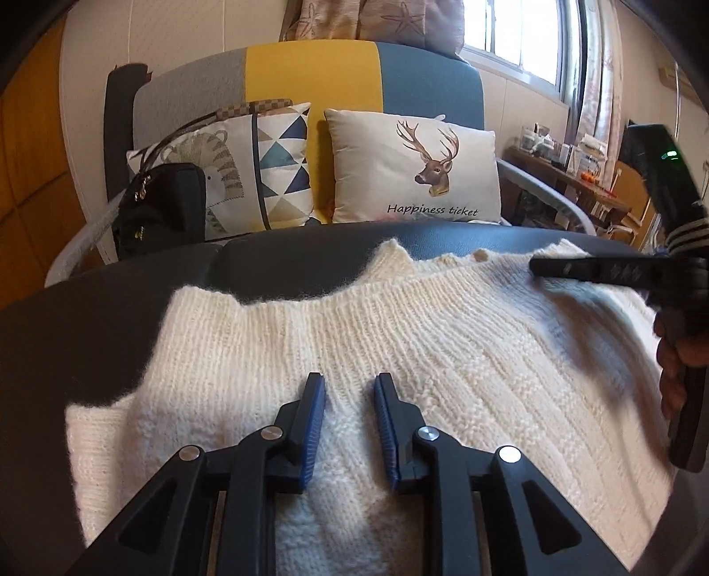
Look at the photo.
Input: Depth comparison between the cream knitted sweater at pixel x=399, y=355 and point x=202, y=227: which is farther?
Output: point x=202, y=227
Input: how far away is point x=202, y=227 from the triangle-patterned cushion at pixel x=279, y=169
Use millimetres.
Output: 213
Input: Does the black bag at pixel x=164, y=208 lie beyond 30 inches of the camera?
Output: No.
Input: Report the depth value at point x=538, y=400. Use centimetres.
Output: 11.0
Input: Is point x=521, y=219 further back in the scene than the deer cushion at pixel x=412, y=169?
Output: Yes.
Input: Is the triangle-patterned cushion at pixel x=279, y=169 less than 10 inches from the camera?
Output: No.
